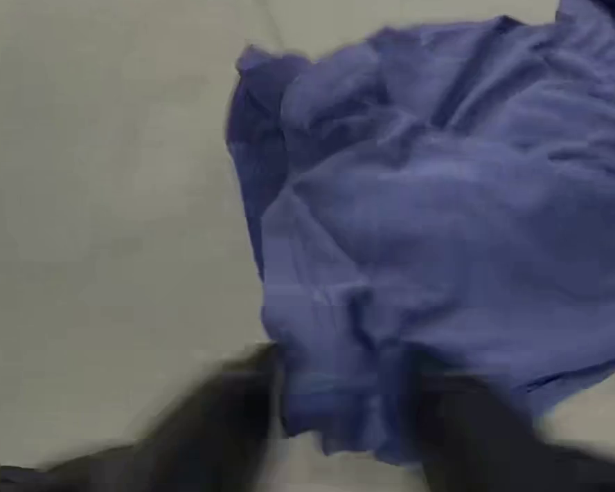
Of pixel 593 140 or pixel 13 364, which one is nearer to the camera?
pixel 13 364

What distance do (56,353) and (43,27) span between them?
0.276 meters

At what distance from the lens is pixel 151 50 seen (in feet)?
0.788

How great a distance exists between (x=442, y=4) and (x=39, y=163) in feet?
1.059

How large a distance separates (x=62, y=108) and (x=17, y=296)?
0.414ft

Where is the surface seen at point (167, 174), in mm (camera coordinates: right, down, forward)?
(-75, -36, 201)

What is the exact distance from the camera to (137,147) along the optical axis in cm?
20.8

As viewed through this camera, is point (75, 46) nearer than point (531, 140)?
No

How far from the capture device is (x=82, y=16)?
259 mm

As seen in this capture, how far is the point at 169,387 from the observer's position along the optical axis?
162 millimetres

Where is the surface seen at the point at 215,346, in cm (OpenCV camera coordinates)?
(-4.0, 4.5, 16.9)

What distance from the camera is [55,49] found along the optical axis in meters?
0.244

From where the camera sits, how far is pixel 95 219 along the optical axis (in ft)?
0.624

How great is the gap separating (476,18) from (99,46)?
302 millimetres

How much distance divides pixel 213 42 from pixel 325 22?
8.3 cm

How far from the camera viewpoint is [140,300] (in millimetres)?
176

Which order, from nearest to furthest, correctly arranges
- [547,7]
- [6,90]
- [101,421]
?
[101,421] < [6,90] < [547,7]

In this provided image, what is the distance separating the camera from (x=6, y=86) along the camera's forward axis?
0.229 meters

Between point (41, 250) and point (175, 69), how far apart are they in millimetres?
141

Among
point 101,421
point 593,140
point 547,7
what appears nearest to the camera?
point 101,421

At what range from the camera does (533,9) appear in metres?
0.278

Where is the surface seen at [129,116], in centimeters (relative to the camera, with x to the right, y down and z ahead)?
(-11.0, -7.5, 21.6)

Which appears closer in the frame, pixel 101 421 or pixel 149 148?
pixel 101 421
